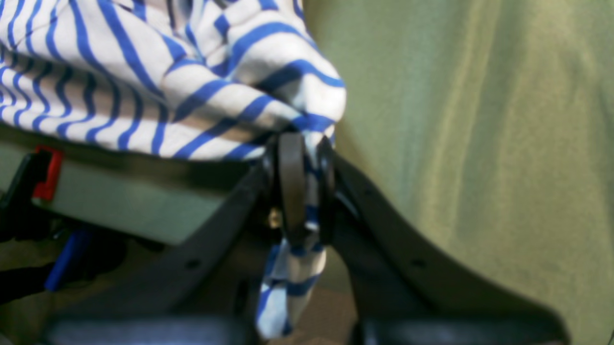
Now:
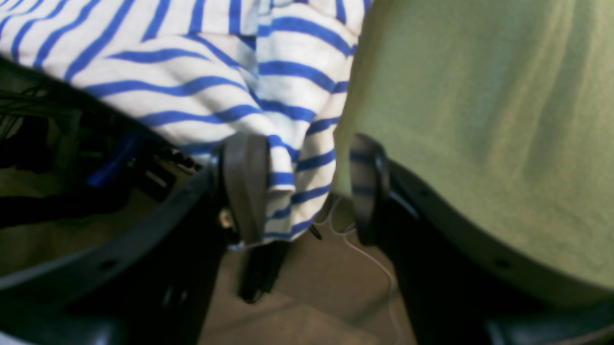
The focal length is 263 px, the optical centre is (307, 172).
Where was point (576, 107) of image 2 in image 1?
[497, 158]
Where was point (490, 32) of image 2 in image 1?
[396, 98]
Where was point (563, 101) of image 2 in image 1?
[482, 154]
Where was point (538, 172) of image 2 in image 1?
[473, 229]
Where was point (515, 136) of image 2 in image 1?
[442, 196]
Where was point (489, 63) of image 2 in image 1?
[401, 127]
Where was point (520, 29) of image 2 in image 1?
[425, 91]
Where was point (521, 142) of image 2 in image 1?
[449, 201]
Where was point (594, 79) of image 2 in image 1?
[509, 128]
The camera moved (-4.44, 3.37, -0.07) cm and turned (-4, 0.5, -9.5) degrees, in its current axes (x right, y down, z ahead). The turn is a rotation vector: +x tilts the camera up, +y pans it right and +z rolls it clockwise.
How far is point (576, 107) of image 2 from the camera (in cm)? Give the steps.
Same point in image 1: (497, 158)
Lens distortion: small
With the camera's turn undone = (497, 158) rotated by (4, -0.5, 9.5) degrees = (495, 171)
Parallax in x = 495 − 576 = -81 px
Pixels from centre = 495 − 307 = 188 px
Depth = (focal length × move right − pixels from centre × move ahead) ÷ parallax = (263 × (-4.44) − 188 × (-0.07)) ÷ (-81) = (-1167.72 − (-13.16)) ÷ (-81) = -1154.56 ÷ (-81) = 14.3 cm
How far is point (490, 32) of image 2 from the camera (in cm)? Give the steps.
Same point in image 1: (396, 98)
Lens distortion: small
With the camera's turn undone = (396, 98) rotated by (4, -0.5, 9.5) degrees = (408, 94)
Parallax in x = 408 − 490 = -82 px
Pixels from centre = 408 − 307 = 101 px
Depth = (focal length × move right − pixels from centre × move ahead) ÷ parallax = (263 × (-4.44) − 101 × (-0.07)) ÷ (-82) = (-1167.72 − (-7.07)) ÷ (-82) = -1160.65 ÷ (-82) = 14.2 cm
